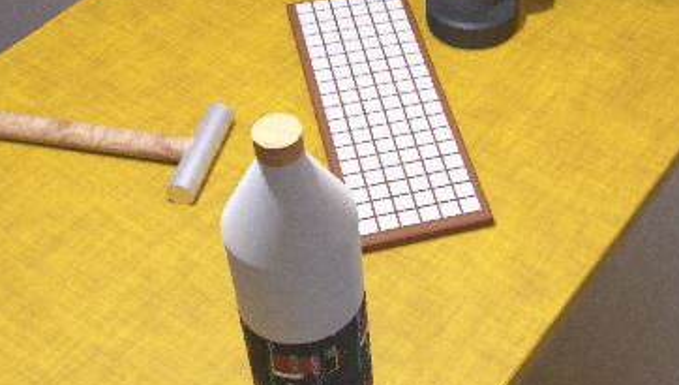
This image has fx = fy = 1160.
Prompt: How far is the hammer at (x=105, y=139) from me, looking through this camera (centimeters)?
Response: 113.6 cm

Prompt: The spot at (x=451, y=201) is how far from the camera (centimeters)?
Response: 105.5 cm

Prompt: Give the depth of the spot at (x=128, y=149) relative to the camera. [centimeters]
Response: 113.3 cm

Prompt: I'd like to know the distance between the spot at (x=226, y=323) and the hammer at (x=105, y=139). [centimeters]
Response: 24.1 cm

